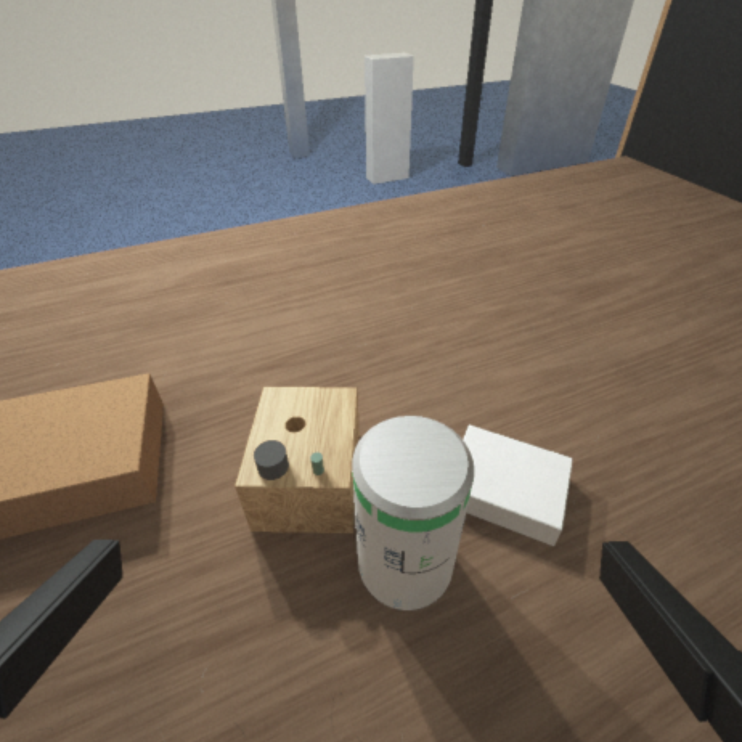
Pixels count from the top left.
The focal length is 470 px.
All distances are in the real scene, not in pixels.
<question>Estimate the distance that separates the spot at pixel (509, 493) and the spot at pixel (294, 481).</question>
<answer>6.2 inches</answer>
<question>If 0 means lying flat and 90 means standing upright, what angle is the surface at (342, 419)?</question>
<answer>0 degrees</answer>
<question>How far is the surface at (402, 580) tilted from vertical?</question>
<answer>0 degrees</answer>
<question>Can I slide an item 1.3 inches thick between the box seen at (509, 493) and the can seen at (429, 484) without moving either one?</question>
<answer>No</answer>
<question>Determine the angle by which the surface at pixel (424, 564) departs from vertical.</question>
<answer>0 degrees</answer>
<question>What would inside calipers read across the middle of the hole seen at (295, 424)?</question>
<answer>0.6 inches</answer>
